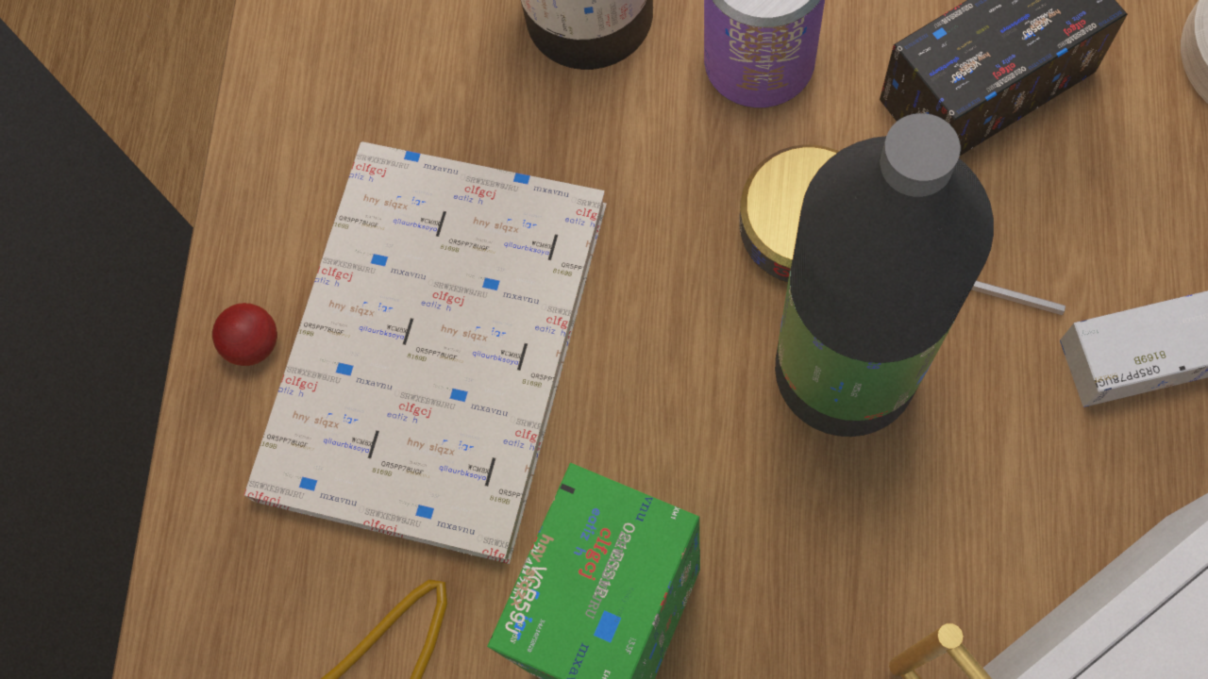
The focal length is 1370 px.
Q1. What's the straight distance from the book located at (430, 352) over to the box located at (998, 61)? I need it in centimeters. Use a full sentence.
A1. As the crow flies, the book located at (430, 352) to the box located at (998, 61) is 38.8cm.

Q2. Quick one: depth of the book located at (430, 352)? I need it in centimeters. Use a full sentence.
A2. The distance between the lens and the book located at (430, 352) is 84.8cm.

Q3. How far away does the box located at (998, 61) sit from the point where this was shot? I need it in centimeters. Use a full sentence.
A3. The box located at (998, 61) appears at a camera distance of 82.5cm.

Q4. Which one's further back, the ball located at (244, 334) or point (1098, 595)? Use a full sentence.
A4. Comparing the ball located at (244, 334) with point (1098, 595), the object at greater depth is the ball located at (244, 334).

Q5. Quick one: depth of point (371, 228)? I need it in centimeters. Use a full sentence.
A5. The z-distance from the camera to point (371, 228) is 87.7cm.

